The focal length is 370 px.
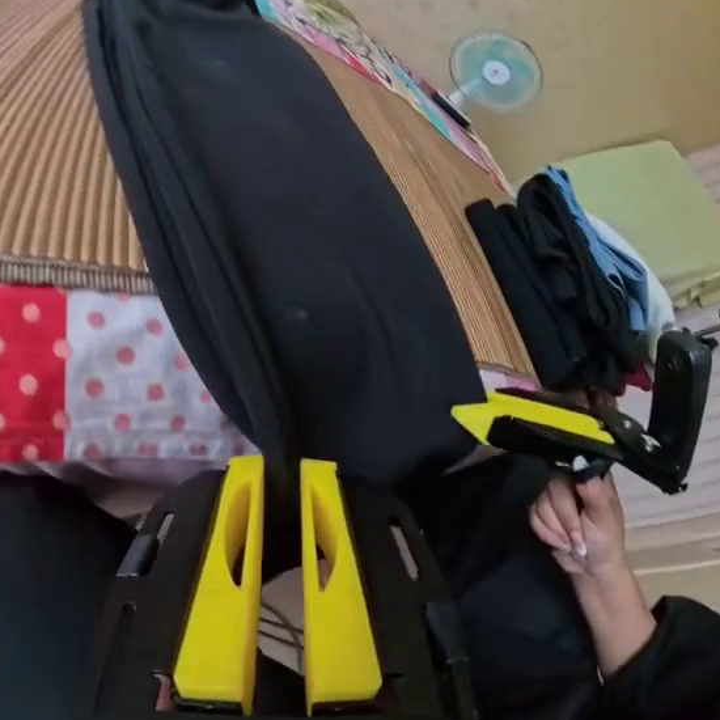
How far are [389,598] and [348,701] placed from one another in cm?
2.5

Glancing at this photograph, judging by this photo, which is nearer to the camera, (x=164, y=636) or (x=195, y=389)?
(x=164, y=636)

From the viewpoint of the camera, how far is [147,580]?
2.39 inches

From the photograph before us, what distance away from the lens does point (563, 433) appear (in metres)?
0.221

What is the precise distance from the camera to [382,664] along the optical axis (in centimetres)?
5.3

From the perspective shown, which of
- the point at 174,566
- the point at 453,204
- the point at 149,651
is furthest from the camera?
the point at 453,204

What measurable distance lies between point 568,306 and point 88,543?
0.689 meters

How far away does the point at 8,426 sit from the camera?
0.107m

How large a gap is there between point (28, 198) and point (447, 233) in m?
0.526

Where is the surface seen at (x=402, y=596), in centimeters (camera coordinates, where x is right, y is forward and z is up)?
(1.1, 7.0, -5.0)

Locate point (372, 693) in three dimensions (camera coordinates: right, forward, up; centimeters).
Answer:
(0.5, 4.8, -5.7)

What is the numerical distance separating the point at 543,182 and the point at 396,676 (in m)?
0.762

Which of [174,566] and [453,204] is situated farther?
[453,204]

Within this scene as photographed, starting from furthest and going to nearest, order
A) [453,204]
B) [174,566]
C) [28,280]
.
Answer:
[453,204], [28,280], [174,566]

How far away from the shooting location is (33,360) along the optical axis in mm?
116

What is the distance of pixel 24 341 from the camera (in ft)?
0.375

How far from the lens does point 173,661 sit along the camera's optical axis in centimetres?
4.5

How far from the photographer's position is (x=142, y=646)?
0.046 metres

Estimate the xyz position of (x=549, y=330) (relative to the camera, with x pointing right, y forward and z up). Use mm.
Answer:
(319, 604, 64)

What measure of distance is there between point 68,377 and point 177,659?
0.132 meters

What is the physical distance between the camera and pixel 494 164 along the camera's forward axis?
4.849 ft

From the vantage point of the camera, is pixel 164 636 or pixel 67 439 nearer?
pixel 164 636

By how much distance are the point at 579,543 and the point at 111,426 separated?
12.34 inches
